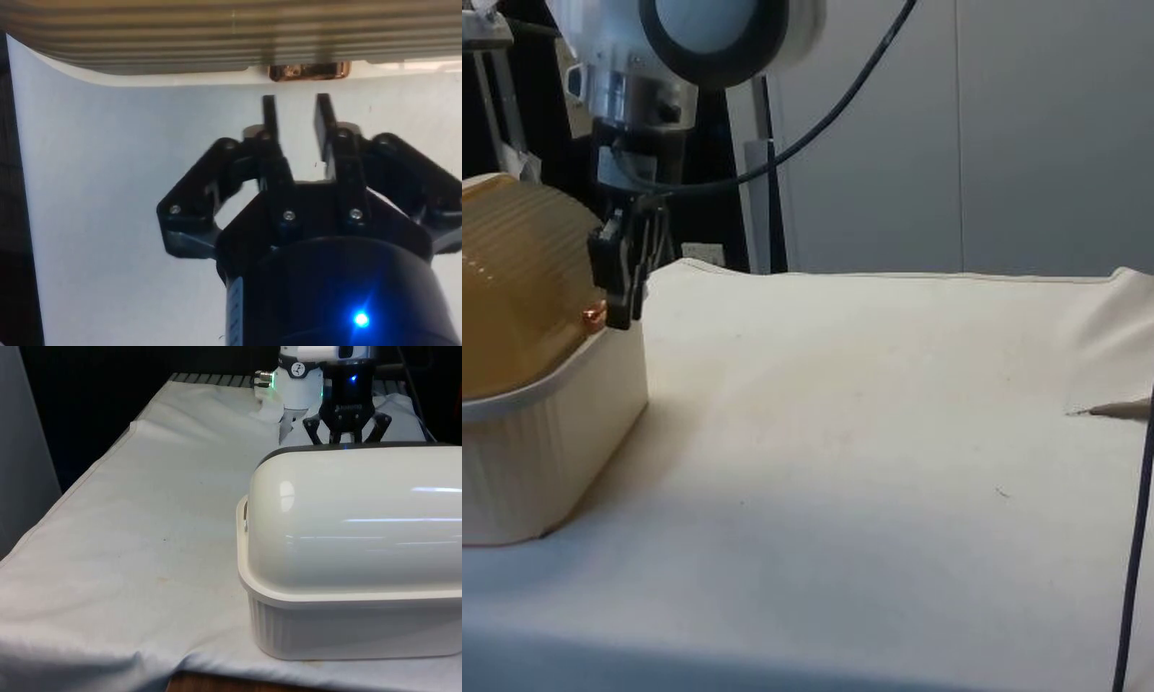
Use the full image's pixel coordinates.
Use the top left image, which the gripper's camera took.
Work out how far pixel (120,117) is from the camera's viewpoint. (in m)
Approx. 0.428 m
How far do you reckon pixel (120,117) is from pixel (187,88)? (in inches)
Approx. 2.9 in
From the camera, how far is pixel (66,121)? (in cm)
Approx. 43.5 cm
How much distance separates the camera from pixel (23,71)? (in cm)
Approx. 41.9 cm
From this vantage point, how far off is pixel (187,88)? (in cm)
Approx. 40.7 cm
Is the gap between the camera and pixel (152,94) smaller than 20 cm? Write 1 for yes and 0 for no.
0
